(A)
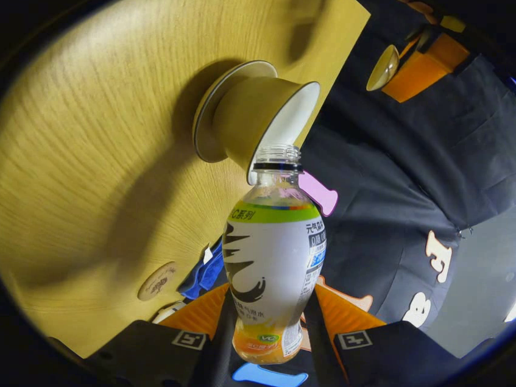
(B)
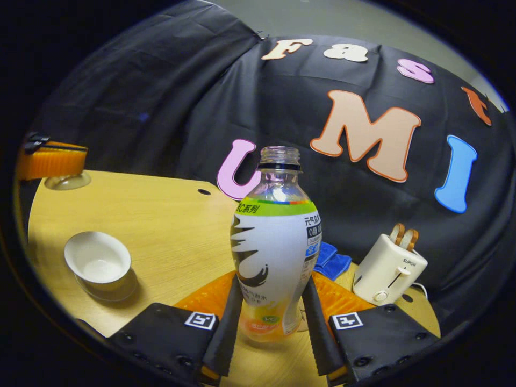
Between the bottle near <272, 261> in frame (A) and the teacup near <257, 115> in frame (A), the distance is 7.4 cm.
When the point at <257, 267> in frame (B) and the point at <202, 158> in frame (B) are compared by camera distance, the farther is the point at <202, 158> in frame (B).
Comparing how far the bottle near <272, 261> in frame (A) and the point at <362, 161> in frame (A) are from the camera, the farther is the point at <362, 161> in frame (A).
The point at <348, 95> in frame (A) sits 72.9 cm from the camera.
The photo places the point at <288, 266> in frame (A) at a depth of 7.7 cm.
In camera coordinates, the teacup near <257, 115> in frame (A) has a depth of 8.2 cm.
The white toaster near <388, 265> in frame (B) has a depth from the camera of 22.8 cm.
